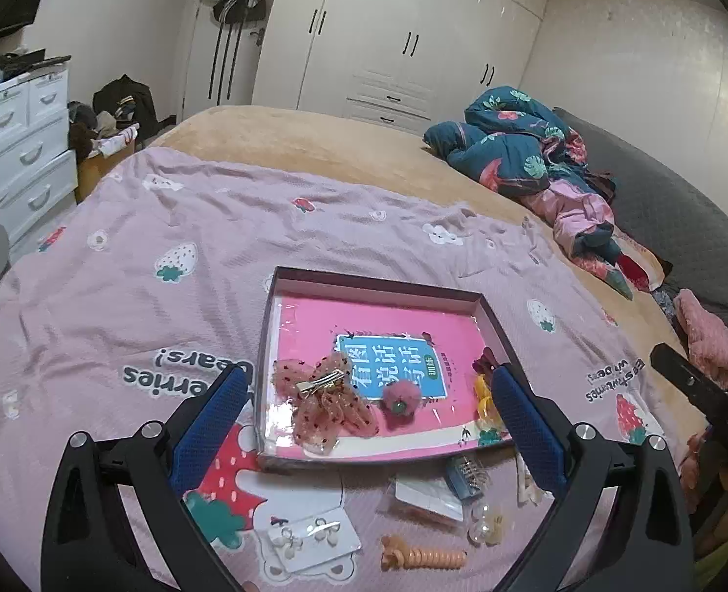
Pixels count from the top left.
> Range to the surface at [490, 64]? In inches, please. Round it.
around 78 in
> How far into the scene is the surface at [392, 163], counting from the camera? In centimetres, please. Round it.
around 98 cm
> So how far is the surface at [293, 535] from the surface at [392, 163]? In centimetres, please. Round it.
around 105 cm
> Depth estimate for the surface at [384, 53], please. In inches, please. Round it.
around 74 in
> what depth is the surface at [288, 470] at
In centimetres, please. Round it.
around 22 cm
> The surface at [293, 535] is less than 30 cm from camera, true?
yes
